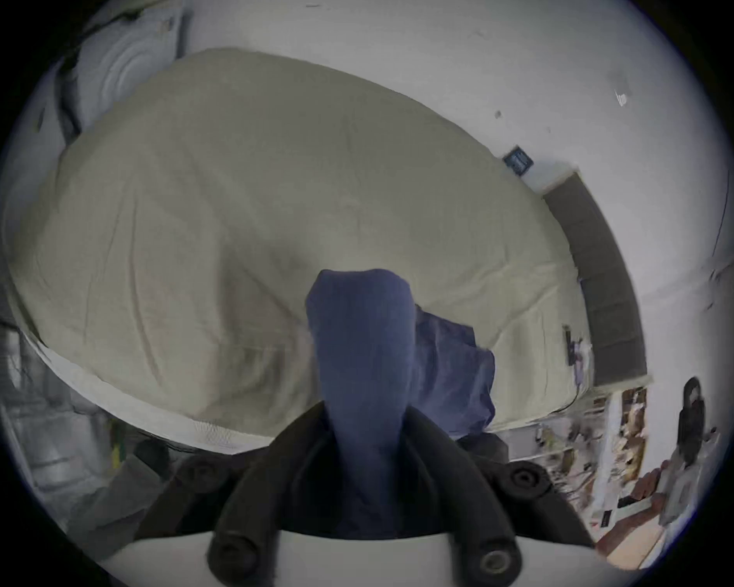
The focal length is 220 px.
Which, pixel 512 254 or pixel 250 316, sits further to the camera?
pixel 512 254

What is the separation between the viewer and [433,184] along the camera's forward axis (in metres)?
0.451

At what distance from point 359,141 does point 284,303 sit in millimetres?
376

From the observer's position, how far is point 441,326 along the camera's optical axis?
12.29 inches

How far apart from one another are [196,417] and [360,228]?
0.334 meters

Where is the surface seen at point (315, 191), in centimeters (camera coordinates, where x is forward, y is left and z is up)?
(31.1, 8.0, 15.7)

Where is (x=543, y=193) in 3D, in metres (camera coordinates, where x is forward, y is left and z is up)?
(0.986, -1.091, 0.627)

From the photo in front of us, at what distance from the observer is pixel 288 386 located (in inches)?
8.69

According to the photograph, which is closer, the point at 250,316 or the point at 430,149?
the point at 250,316

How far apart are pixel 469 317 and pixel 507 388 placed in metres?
0.182

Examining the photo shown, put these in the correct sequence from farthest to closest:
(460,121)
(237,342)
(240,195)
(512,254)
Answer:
(460,121) > (512,254) > (240,195) > (237,342)

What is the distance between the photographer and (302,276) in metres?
0.265

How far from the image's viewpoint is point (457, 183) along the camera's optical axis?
508 millimetres

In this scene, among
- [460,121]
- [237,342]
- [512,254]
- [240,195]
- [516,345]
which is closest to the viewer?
[237,342]

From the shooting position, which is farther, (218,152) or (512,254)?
(512,254)

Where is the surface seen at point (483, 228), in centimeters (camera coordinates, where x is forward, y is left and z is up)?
(47.8, -28.5, 15.9)

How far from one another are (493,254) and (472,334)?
230 millimetres

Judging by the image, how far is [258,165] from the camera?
286mm

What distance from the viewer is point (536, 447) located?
915 millimetres

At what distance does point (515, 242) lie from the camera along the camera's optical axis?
542 mm

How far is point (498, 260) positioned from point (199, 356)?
1.926 feet

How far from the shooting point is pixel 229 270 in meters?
0.230

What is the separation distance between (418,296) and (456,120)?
1.038m
